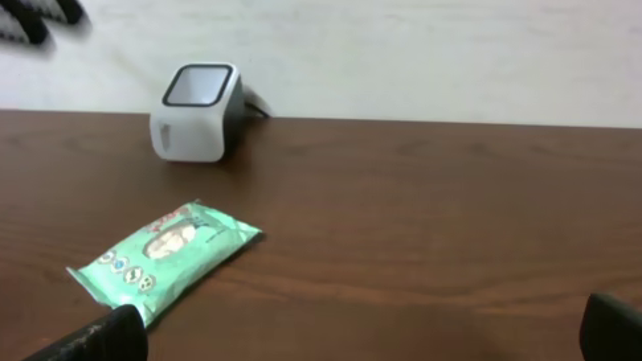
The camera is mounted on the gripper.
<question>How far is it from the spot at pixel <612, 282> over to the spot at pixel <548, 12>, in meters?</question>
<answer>about 0.330 meters</answer>
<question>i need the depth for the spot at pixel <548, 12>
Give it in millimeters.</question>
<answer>about 484 millimeters</answer>
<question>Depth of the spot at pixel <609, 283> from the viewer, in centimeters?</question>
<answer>about 30.7 centimeters</answer>
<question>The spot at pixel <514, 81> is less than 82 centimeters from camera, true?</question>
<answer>yes</answer>
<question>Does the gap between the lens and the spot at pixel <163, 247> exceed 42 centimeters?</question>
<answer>no</answer>
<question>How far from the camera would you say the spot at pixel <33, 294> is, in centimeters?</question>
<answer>about 34.7 centimeters</answer>
